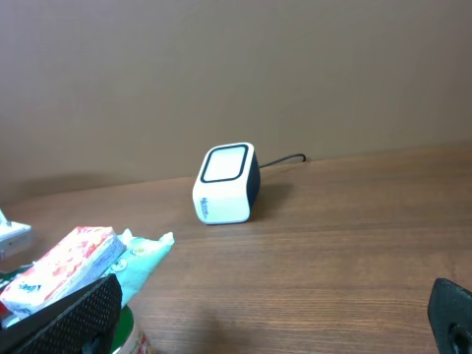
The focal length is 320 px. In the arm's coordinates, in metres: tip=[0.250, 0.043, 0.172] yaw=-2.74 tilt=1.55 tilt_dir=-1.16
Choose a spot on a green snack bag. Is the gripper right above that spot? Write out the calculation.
Green snack bag: pixel (133, 266)
Where the gripper would land: below the image
Gap right in the image ≈ -0.137 m
Gap up in the image ≈ 0.129 m
Image right, in the arm's axes = (cos(yaw), sin(yaw)) = (cos(-2.74), sin(-2.74)) = (-0.920, -0.391)
Image up, in the arm's axes = (-sin(yaw), cos(yaw)) = (0.391, -0.920)
Move = gap right × image right + gap up × image up = -0.137 × (-0.920, -0.391) + 0.129 × (0.391, -0.920) = (0.176, -0.065) m
New position = tip + move = (0.250, 0.043) + (0.176, -0.065) = (0.426, -0.022) m
Length of the move = √(0.176² + (-0.065)²) = 0.188 m
Lined up (within 0.02 m)? 0.188 ≥ 0.02, so no
